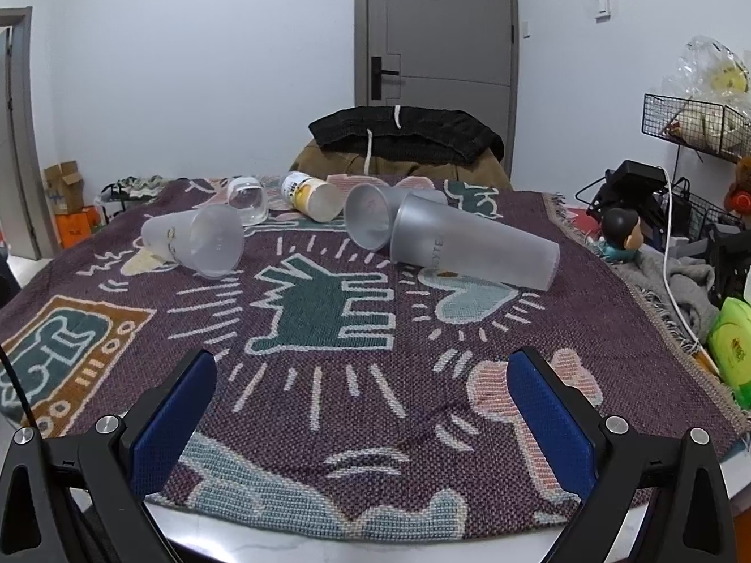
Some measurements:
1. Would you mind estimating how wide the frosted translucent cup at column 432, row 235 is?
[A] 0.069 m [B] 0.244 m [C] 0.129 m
A
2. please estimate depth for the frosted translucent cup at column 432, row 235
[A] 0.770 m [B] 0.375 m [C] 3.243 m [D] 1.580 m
B
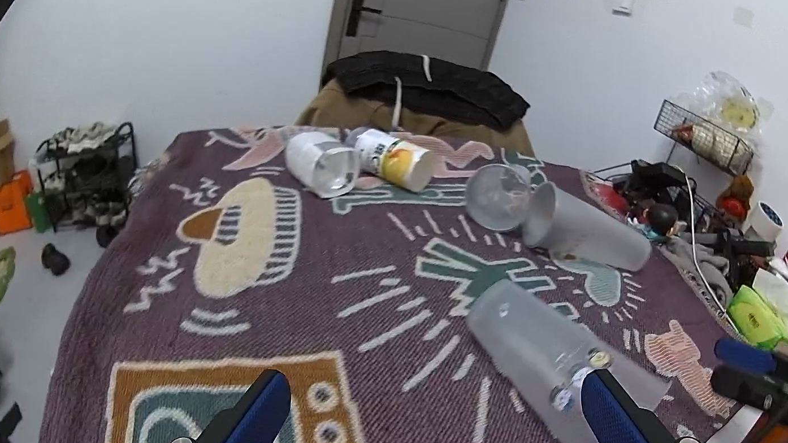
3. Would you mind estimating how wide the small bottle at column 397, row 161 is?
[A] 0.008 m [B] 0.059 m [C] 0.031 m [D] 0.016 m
B
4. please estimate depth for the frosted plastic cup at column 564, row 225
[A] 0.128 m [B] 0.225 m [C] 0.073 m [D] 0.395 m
D
